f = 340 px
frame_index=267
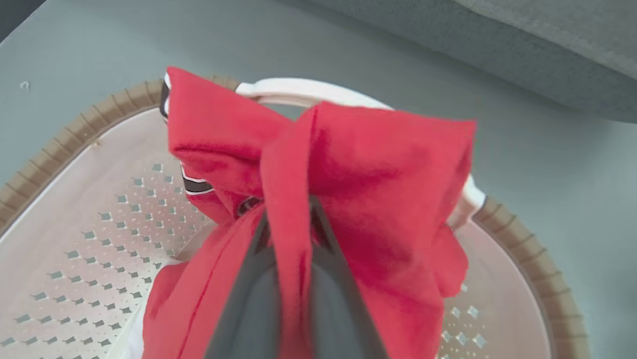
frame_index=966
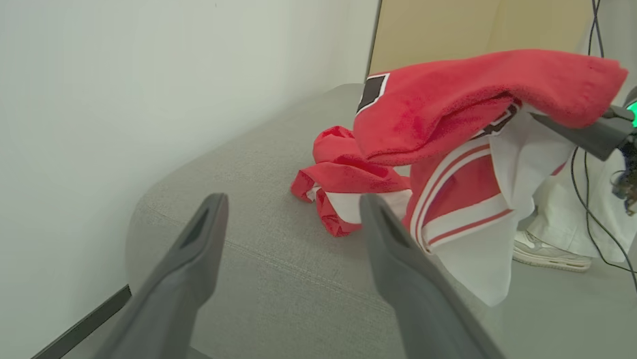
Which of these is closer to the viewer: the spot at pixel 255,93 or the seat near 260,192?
the seat near 260,192
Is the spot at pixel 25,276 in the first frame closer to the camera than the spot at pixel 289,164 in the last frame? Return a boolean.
true
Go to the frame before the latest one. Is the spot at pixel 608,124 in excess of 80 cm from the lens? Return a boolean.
false
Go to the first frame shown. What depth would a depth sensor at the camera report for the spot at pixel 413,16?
25 cm
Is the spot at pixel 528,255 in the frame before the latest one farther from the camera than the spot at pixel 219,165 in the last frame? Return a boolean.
false
